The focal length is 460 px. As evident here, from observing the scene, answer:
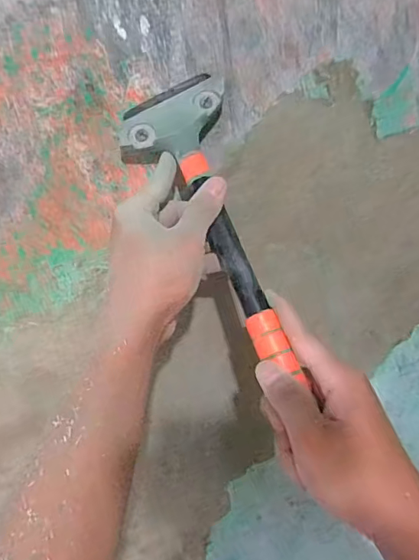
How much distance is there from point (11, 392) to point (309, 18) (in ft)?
1.425

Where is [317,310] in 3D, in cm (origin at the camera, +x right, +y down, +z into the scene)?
(11.5, 3.3, 49.4)

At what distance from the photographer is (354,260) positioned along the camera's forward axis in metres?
0.510

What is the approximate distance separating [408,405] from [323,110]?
38.2 cm

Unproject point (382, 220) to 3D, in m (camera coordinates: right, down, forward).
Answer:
(0.189, -0.065, 0.510)

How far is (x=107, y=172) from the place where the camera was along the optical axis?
0.399 metres

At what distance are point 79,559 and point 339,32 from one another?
47.6cm

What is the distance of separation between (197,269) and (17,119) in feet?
0.627

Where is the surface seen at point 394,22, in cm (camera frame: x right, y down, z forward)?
(18.1, -25.2, 45.9)

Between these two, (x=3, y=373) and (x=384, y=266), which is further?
(x=384, y=266)

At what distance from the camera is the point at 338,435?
272 mm

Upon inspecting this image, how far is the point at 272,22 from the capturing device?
0.416m

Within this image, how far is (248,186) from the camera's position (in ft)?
1.456

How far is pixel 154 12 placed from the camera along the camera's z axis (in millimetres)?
380

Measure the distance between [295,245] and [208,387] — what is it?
17.0 cm

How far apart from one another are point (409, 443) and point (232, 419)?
0.906 feet

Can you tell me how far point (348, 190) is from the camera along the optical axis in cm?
48.3

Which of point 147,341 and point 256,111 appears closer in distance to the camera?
point 147,341

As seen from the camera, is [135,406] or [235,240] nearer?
[135,406]

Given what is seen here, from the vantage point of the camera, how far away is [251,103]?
428 millimetres

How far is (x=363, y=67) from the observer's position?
457 mm

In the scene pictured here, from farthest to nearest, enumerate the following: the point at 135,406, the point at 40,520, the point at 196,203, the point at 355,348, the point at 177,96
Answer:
the point at 355,348 > the point at 177,96 > the point at 196,203 > the point at 135,406 > the point at 40,520

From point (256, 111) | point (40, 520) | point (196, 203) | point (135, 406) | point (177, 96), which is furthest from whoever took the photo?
point (256, 111)
